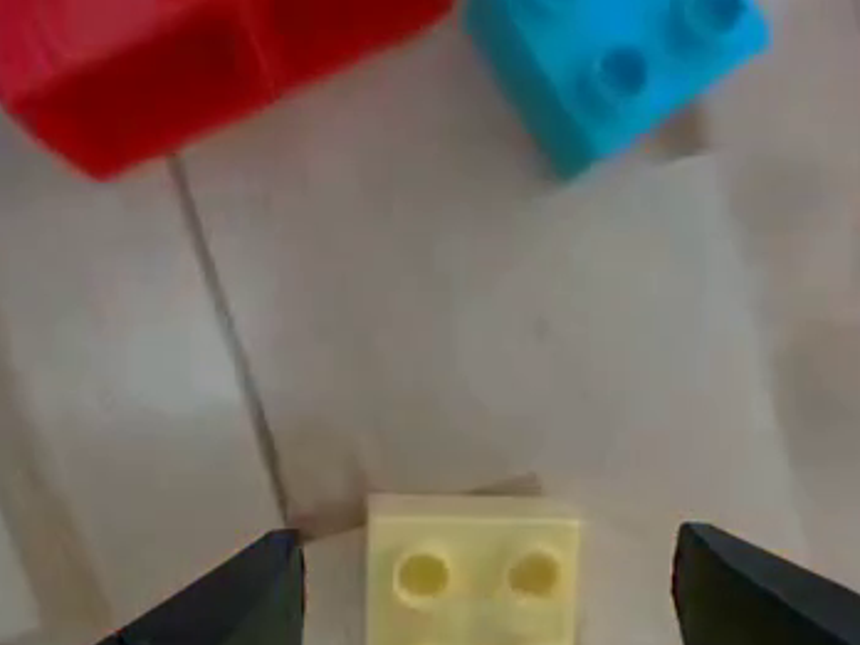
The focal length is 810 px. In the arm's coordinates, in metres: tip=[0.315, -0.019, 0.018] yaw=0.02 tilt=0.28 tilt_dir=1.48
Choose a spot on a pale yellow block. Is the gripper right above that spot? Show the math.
Pale yellow block: at (475, 604)
Spot straight below the gripper: (494, 552)
Gap right in the picture ≈ -0.003 m
Gap up in the picture ≈ -0.008 m
Picture right, in the arm's axes = (cos(yaw), sin(yaw)) = (cos(0.02), sin(0.02)) = (1.000, 0.020)
Picture up, in the arm's axes = (-sin(yaw), cos(yaw)) = (-0.020, 1.000)
Move = gap right × picture right + gap up × picture up = -0.003 × (1.000, 0.020) + (-0.008) × (-0.020, 1.000) = (-0.003, -0.008) m
Goal = tip + move = (0.315, -0.019) + (-0.003, -0.008) = (0.312, -0.027) m
Distance to move = √((-0.003)² + (-0.008)²) = 0.009 m
Lined up (within 0.02 m)? 0.009 < 0.02, so yes
